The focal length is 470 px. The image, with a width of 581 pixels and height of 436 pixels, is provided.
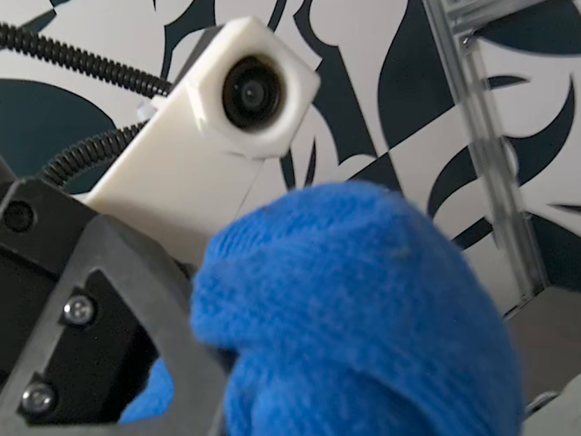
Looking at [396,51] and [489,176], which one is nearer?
[396,51]

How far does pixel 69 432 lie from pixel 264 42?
11.1 centimetres

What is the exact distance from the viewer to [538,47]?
643mm

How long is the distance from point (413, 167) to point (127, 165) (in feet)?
2.068

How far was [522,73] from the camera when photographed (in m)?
0.675

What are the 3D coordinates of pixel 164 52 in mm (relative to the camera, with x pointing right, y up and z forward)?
(-154, 181, 556)

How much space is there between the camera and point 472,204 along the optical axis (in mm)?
782

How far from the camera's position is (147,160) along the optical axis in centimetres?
14.6

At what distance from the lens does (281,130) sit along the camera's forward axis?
151 mm

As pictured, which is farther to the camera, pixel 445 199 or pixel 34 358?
pixel 445 199

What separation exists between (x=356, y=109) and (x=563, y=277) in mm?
399

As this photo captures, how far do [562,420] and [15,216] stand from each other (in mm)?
298

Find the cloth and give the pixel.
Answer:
[335, 379]

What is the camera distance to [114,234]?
0.381ft

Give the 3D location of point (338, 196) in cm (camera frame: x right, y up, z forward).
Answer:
(0.6, 0.3, 6.9)

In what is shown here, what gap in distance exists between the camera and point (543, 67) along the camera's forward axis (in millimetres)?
649

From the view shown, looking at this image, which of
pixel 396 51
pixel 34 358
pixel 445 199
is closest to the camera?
pixel 34 358

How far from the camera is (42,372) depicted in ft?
0.341
